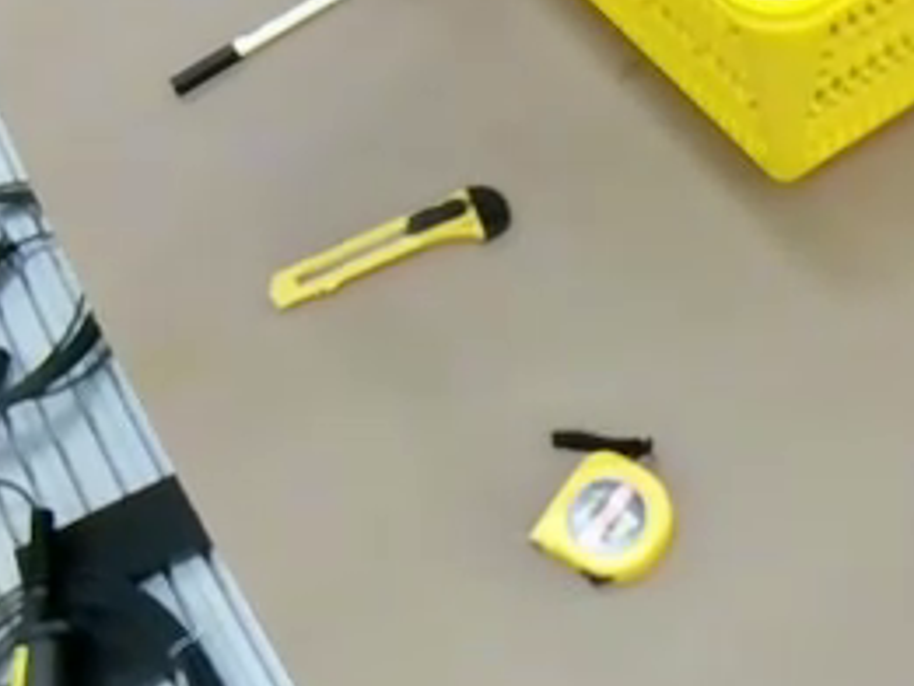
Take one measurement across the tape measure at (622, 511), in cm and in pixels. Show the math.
Physical size ~ 5.9 cm
Edges: (559, 497), (675, 523)
Size in pixels = sqrt((675 - 559)**2 + (523 - 497)**2) = 119 px
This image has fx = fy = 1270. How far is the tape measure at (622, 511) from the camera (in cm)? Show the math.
Distance from the camera = focal length * physical size / size in pixels = 1270 * 5.9 / 119 = 63.0 cm
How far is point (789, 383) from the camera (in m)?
0.655
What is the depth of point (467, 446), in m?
0.669
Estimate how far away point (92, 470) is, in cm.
86.9
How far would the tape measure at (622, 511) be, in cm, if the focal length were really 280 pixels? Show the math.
Distance from the camera = focal length * physical size / size in pixels = 280 * 5.9 / 119 = 13.9 cm
